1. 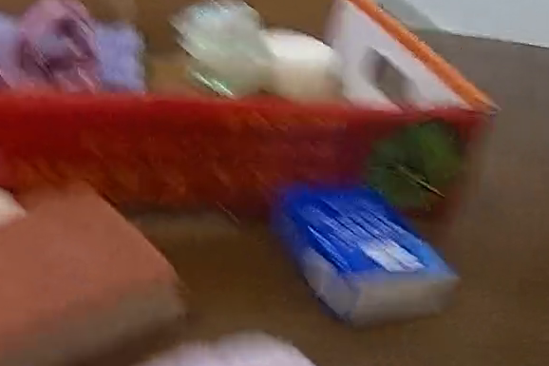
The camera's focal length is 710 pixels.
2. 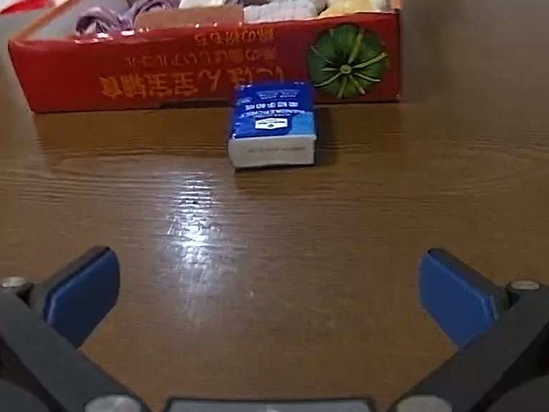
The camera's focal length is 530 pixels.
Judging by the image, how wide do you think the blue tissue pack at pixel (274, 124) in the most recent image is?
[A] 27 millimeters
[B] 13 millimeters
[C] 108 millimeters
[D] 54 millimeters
[D] 54 millimeters

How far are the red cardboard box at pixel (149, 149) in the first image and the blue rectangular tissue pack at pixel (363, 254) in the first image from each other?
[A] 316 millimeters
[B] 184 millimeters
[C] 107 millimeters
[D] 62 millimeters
[C] 107 millimeters

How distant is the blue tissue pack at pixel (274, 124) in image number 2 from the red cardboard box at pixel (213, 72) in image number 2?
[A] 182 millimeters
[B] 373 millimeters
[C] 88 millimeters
[C] 88 millimeters

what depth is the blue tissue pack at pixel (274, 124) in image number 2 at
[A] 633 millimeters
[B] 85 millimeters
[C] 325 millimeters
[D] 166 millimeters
[C] 325 millimeters

